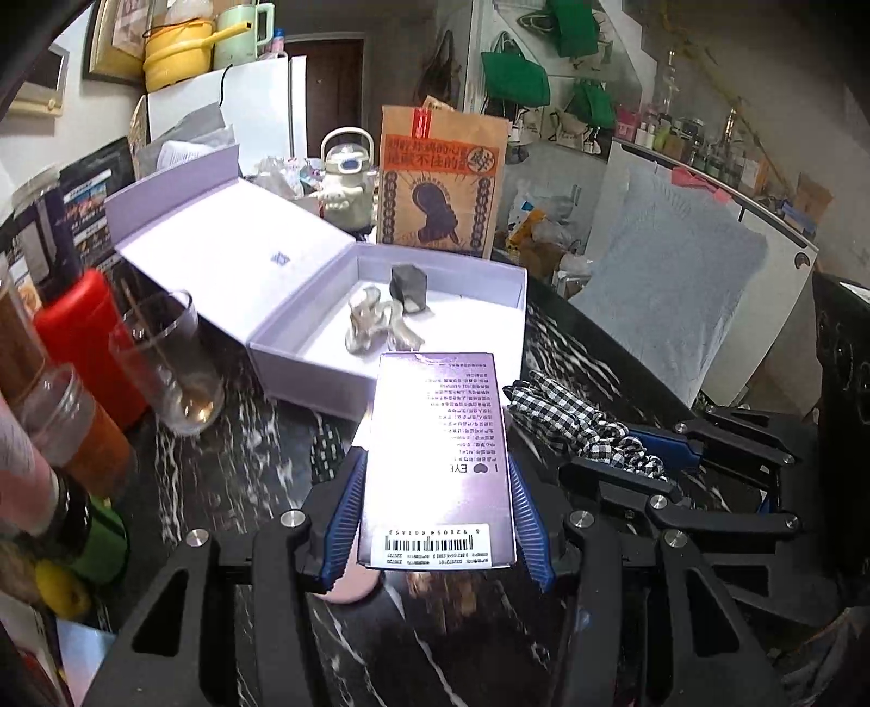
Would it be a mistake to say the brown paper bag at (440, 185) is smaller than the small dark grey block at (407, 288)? yes
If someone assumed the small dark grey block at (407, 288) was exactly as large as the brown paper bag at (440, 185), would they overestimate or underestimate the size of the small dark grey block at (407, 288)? overestimate
